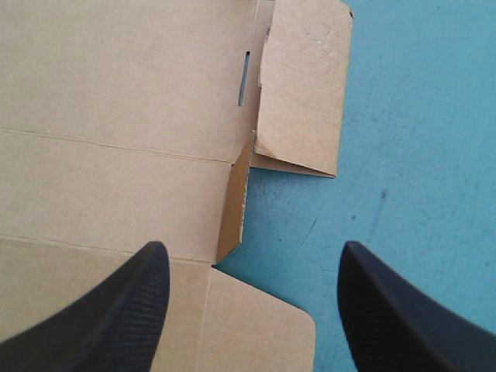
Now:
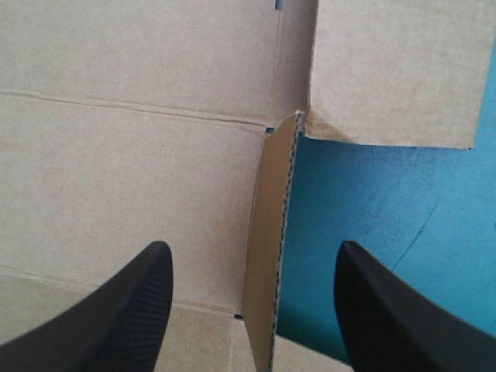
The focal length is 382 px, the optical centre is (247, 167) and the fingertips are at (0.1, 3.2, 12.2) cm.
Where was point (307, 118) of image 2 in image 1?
[255, 142]
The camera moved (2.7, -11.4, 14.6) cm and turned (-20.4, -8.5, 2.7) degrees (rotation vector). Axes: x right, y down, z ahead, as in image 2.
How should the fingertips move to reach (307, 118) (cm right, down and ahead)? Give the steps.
Match in image 1: (255, 142)
Lens distortion: small
Without the rotation = (255, 142) rotated by (20.4, 8.5, -2.7) degrees = (312, -8)
Shift in y = -8 - 118 = -126 px
Pixels from centre = -8 - 167 = -175 px
Depth = (focal length * move down - pixels from centre * move ahead) / shift = (382 * (-11.4) - (-175) * 14.6) / (-126) = (-4354.8 - (-2555)) / (-126) = -1799.8 / (-126) = 14.3 cm
Right of the camera = (x - centre x) * depth / focal length = (307 - 247) * 14.3 / 382 = 2.2 cm
Down from the camera = (y - centre y) * depth / focal length = (118 - 167) * 14.3 / 382 = -1.8 cm
Offset = (right, down, depth) - fingertips = (2.2, -1.8, 14.3) - (0.1, 3.2, 12.2) = (2.1, -5.0, 2.1) cm
Between the fingers? no
